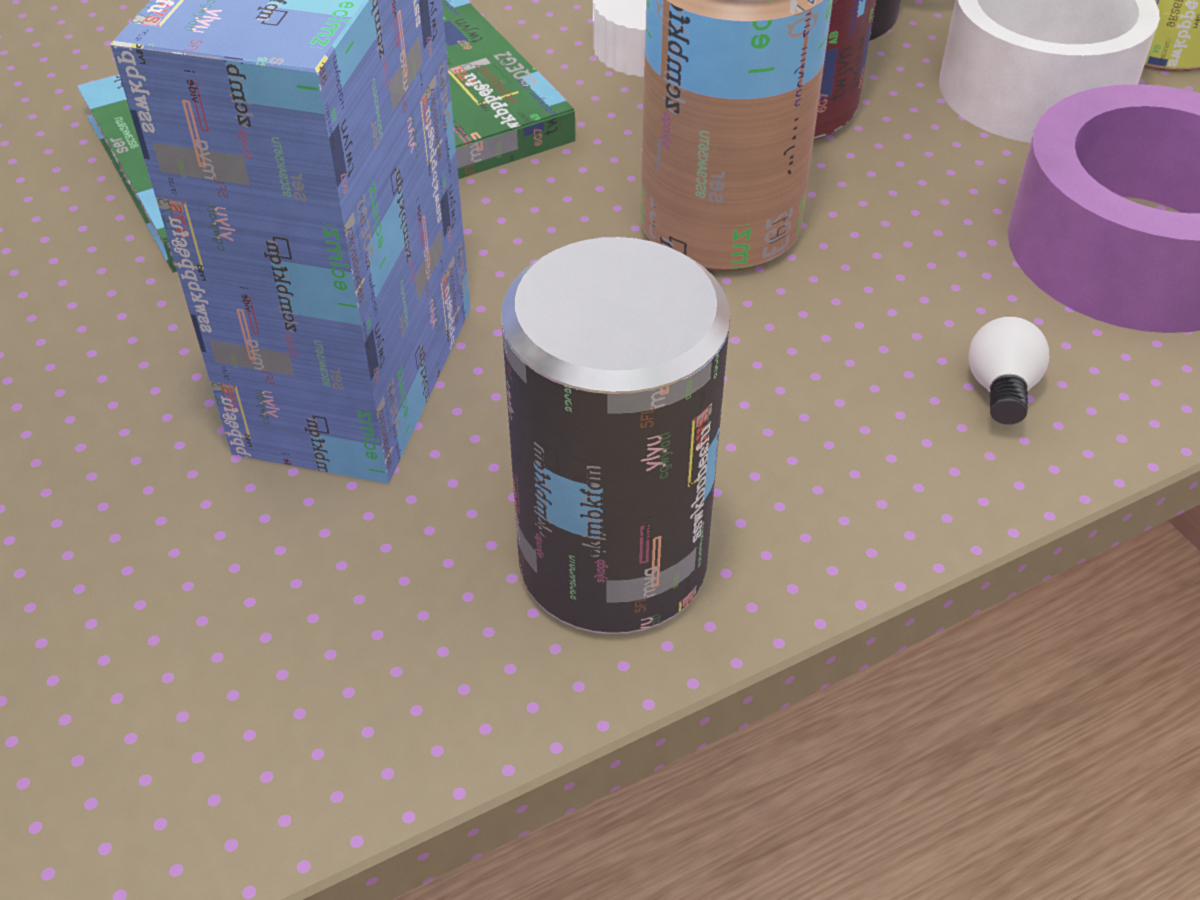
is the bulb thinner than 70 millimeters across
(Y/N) Y
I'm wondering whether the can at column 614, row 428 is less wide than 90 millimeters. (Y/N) Y
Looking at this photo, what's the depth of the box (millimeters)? 414 millimeters
